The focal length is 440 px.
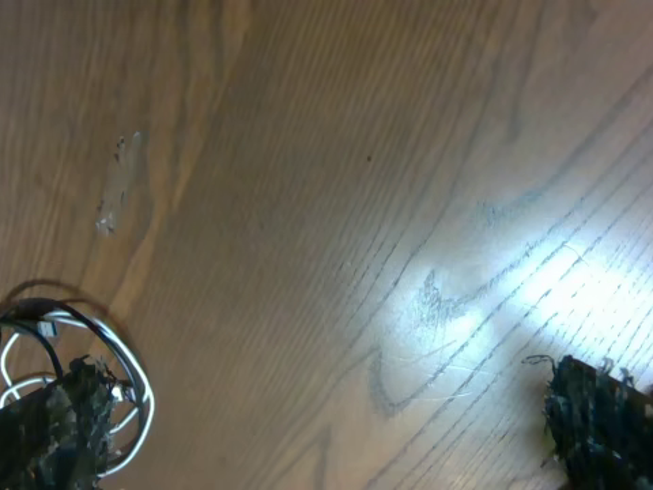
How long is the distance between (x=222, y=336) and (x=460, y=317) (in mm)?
180

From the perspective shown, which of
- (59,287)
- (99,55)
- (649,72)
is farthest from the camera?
(59,287)

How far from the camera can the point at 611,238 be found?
0.290 meters

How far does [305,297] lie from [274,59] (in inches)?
6.44

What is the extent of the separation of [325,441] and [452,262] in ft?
0.609

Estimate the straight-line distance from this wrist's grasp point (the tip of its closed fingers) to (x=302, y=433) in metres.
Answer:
0.298

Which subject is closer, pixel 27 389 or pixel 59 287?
pixel 59 287

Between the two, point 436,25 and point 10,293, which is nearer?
point 436,25

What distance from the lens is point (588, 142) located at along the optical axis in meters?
0.272

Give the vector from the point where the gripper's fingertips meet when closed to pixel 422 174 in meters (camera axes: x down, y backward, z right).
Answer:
(-0.080, -0.193, 0.064)

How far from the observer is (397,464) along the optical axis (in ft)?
1.208

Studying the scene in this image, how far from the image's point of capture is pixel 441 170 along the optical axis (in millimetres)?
286

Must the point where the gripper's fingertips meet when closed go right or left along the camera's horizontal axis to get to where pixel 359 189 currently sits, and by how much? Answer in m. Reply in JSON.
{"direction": "right", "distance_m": 0.024}

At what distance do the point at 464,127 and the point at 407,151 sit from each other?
0.124ft

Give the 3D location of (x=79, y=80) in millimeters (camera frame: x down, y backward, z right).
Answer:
(-109, -289, -164)

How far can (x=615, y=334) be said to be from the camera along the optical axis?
31.2 centimetres

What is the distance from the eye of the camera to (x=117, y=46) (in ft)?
0.916

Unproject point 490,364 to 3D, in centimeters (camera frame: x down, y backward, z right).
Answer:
(8.8, -32.9, 12.2)

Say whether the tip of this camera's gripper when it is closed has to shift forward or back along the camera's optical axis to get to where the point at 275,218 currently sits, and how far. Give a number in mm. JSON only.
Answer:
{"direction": "forward", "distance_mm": 212}

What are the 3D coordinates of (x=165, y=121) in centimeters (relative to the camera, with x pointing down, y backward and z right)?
(-8.2, -29.2, -10.8)

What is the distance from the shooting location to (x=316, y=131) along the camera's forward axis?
0.936 ft

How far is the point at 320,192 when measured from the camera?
0.298 metres

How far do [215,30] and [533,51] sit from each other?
0.192 metres

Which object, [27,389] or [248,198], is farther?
[27,389]

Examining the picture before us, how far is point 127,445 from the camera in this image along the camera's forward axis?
38.9 centimetres

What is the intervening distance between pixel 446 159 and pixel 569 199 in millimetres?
83

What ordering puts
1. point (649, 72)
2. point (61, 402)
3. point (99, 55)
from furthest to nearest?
point (99, 55), point (649, 72), point (61, 402)
